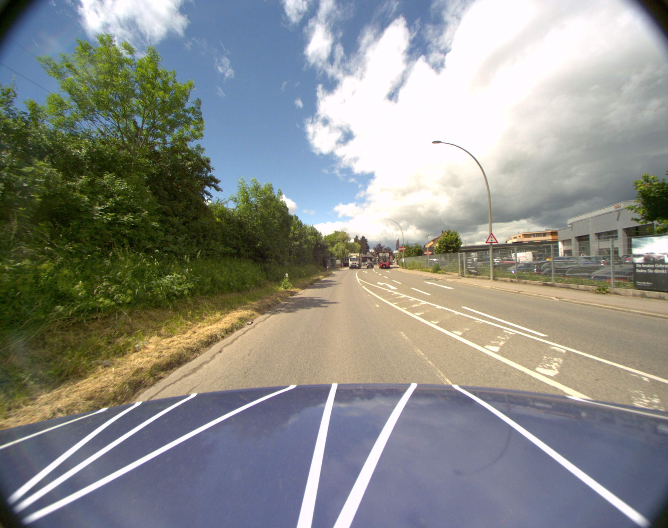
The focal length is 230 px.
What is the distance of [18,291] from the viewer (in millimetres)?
3548

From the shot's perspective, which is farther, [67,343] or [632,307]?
[632,307]

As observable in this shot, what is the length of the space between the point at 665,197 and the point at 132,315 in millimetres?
17133

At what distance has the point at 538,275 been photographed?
1228 cm

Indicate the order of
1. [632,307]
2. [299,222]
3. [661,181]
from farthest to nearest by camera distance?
[299,222], [661,181], [632,307]

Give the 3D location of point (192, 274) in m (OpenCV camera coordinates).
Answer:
(-4.83, 0.27, 7.95)

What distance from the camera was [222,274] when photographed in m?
9.90

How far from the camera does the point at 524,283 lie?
43.6ft

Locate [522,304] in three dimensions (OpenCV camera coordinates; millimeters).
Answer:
(6930, 1411, 8694)

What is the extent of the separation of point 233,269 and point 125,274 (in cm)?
612

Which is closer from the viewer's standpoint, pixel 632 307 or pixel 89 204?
pixel 89 204

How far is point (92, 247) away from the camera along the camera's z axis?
555 cm

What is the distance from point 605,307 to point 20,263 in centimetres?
1435

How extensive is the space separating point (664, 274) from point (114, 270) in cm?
1568

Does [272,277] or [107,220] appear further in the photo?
[272,277]

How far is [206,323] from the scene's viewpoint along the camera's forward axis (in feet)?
20.3

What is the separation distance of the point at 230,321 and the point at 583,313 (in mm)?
10418

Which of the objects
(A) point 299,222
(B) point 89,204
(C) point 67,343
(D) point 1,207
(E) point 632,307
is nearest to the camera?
(C) point 67,343

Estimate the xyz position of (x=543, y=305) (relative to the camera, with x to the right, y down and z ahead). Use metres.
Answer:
(7.41, 1.39, 8.36)

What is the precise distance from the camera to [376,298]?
424 inches

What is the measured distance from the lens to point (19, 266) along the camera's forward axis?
419 cm

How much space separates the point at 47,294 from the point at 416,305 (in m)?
9.49

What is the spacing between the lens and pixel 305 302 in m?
10.3
